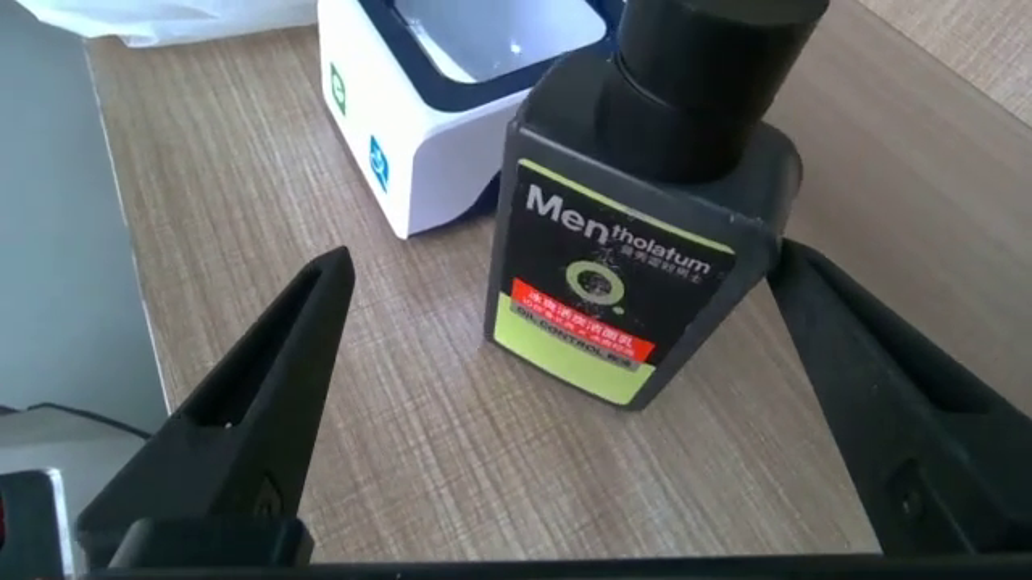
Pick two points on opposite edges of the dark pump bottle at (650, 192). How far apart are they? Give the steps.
Real span ≈ 6.1 cm
Edges: (502, 170), (787, 213)
Apparent span = √((787 - 502)² + (213 - 170)²) = 288 px
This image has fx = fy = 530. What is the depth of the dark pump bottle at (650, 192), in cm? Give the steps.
Depth = focal length × real span / apparent span = 530 × 6.1 / 288 = 11.2 cm
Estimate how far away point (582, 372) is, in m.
0.173
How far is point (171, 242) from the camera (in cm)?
19.3
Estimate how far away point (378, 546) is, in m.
0.152
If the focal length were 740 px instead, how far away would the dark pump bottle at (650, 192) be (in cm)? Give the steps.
Depth = focal length × real span / apparent span = 740 × 6.1 / 288 = 15.7 cm
